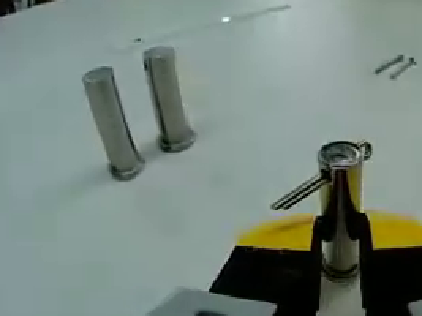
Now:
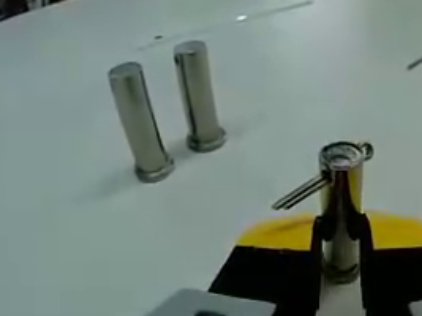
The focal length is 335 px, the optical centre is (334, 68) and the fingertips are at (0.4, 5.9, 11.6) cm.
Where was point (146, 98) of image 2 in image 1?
[117, 101]
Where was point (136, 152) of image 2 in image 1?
[110, 152]
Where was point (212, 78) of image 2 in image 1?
[180, 82]
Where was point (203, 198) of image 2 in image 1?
[170, 196]
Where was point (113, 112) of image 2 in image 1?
[87, 114]
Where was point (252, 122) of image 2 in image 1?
[220, 124]
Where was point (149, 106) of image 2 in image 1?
[121, 109]
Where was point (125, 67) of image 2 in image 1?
[99, 71]
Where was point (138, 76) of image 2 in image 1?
[110, 80]
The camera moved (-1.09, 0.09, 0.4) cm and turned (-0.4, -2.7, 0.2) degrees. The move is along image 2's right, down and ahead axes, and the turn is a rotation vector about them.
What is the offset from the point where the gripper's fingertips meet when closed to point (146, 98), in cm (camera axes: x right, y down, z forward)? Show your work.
In image 1: (117, 101)
Lens distortion: too large to triangulate
Estimated depth ~ 15.5 cm
Right of the camera ~ -9.8 cm
Down from the camera ~ 1.6 cm
From the fingertips = (right, down, depth) - fingertips = (-9.8, 1.6, 15.5) - (0.4, 5.9, 11.6) = (-10.2, -4.3, 3.9) cm
Is that point where the fingertips would close? no
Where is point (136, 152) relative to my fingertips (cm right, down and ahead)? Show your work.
In image 1: (110, 152)
Lens distortion: too large to triangulate
Estimated depth ~ 15.8 cm
Right of the camera ~ -11.0 cm
Down from the camera ~ 4.7 cm
From the fingertips = (right, down, depth) - fingertips = (-11.0, 4.7, 15.8) - (0.4, 5.9, 11.6) = (-11.4, -1.2, 4.2) cm
Is that point where the fingertips would close? no
